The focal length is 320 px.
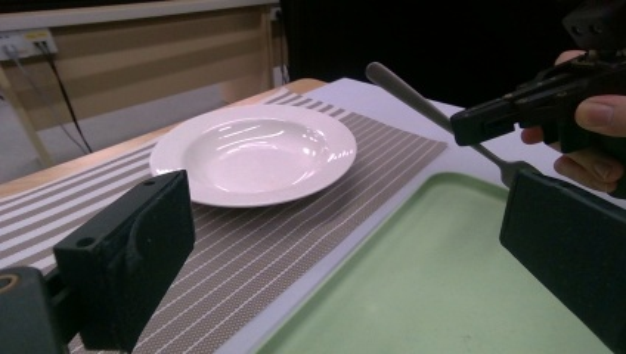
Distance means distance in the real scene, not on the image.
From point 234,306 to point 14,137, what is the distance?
2.498 m

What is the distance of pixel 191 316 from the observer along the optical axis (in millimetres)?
215

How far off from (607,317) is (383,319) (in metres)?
0.157

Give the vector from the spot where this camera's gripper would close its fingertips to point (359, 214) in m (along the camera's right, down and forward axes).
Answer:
(0.034, 0.028, 0.187)

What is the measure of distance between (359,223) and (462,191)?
118 millimetres

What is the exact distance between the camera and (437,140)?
1.384 feet

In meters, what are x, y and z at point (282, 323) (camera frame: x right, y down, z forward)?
(-0.018, 0.090, 0.196)

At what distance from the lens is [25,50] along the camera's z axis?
111.3cm

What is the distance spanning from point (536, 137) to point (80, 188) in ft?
1.411

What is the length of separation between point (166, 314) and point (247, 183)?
14.7cm

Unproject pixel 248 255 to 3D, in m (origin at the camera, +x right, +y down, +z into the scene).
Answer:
(-0.052, 0.064, 0.259)

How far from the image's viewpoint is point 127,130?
2.036m

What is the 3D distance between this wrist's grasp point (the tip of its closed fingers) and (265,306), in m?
0.142

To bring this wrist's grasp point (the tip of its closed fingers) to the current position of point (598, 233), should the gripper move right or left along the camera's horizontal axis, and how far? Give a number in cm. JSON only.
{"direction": "right", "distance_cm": 5.2}

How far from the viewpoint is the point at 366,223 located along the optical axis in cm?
29.0

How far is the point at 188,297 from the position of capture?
227mm

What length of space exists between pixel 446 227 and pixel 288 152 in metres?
0.192

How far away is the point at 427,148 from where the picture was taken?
0.404 metres

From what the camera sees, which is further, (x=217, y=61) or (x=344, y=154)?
(x=217, y=61)

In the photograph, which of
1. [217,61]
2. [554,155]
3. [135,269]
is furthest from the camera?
[217,61]

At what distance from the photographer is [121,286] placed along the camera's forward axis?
61 mm

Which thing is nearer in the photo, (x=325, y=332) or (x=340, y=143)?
(x=325, y=332)

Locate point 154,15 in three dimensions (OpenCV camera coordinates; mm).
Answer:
(-670, -684, 1345)

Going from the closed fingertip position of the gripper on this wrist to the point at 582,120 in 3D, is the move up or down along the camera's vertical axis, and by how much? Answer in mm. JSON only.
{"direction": "up", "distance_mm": 43}

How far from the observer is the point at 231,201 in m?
0.262

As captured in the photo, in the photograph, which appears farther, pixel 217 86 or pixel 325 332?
pixel 217 86

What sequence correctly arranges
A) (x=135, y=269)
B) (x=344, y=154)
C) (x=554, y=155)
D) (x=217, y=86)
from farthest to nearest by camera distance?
1. (x=217, y=86)
2. (x=554, y=155)
3. (x=344, y=154)
4. (x=135, y=269)
